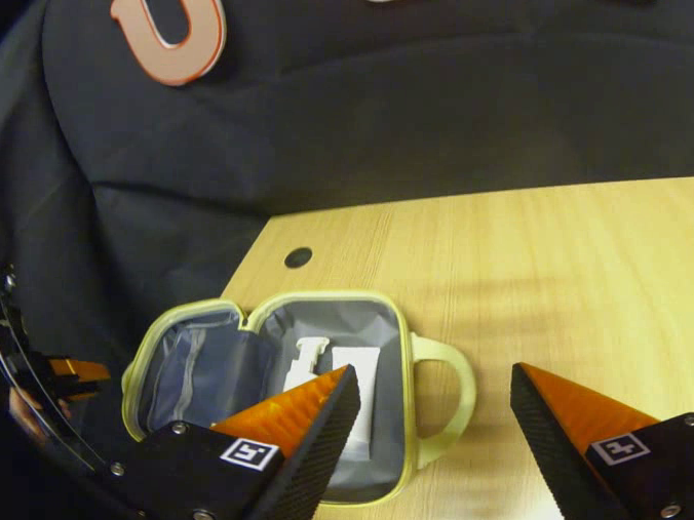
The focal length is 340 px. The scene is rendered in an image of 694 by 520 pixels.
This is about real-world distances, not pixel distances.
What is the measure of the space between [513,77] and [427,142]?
168mm

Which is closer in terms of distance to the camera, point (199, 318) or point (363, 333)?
point (363, 333)

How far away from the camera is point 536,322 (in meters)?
0.34

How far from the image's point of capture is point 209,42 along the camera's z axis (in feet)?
1.09

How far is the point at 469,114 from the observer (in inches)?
14.92

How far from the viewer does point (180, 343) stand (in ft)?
1.48

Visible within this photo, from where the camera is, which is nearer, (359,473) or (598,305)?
(359,473)

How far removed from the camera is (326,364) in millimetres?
387

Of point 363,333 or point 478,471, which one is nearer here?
point 478,471

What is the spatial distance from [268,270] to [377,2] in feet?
1.63

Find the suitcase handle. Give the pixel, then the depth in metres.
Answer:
(449,395), 0.307 metres

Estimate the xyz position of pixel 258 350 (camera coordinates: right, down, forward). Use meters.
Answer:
(-0.115, 0.126, 0.388)

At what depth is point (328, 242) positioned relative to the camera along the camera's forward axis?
22.66 inches

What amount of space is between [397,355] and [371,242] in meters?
0.25

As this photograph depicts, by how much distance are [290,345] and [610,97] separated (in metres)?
0.57

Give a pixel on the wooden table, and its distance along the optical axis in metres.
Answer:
(587, 282), 0.336 metres

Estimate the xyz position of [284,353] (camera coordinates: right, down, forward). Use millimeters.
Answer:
(-84, 135, 406)

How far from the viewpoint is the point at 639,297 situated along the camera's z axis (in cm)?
28.7

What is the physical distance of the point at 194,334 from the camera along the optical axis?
448 mm
